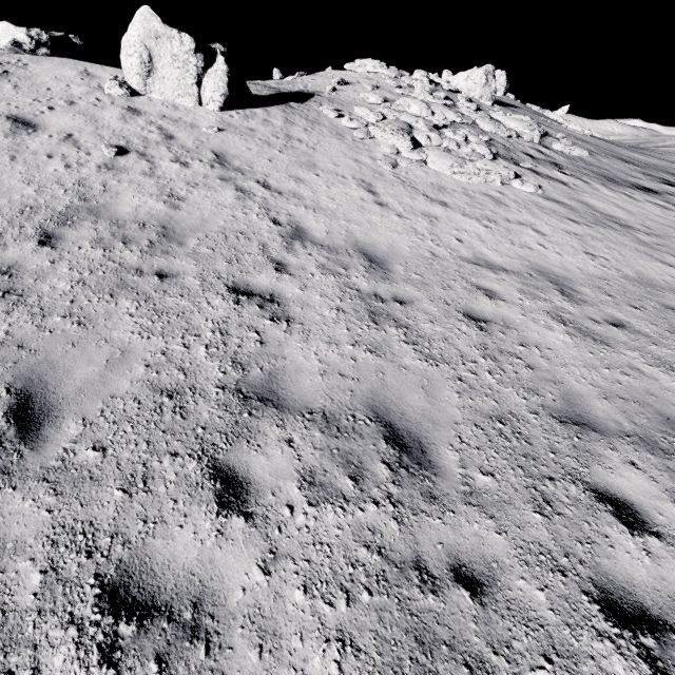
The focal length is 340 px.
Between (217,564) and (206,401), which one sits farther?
(206,401)

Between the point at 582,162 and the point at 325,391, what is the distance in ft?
62.5

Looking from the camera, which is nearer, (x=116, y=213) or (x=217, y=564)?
(x=217, y=564)

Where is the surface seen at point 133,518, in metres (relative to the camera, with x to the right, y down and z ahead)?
(-1.82, 1.62, 3.01)

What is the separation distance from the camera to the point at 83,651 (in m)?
2.36

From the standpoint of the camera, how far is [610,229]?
33.2 feet

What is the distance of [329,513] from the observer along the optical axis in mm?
3238

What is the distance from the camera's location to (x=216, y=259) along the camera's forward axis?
6.26 metres

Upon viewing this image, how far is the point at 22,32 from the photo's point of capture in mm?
14094

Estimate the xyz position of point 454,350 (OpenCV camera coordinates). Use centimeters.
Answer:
(183, 21, 529)

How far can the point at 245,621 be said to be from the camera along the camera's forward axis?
258 cm

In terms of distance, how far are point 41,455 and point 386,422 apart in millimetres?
3604

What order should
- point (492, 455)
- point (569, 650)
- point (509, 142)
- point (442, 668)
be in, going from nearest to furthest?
point (442, 668) < point (569, 650) < point (492, 455) < point (509, 142)

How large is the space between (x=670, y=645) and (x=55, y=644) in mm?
4747

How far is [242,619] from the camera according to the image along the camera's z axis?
8.50 ft

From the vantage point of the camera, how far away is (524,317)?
245 inches

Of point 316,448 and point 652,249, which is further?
point 652,249

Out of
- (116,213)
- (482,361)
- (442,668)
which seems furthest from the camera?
(116,213)

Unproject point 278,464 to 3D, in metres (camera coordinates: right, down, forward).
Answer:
(-0.62, 1.34, 3.55)

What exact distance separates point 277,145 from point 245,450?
10.5 meters

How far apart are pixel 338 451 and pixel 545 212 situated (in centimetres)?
1038

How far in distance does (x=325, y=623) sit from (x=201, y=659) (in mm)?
900

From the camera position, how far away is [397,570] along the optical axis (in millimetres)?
2941
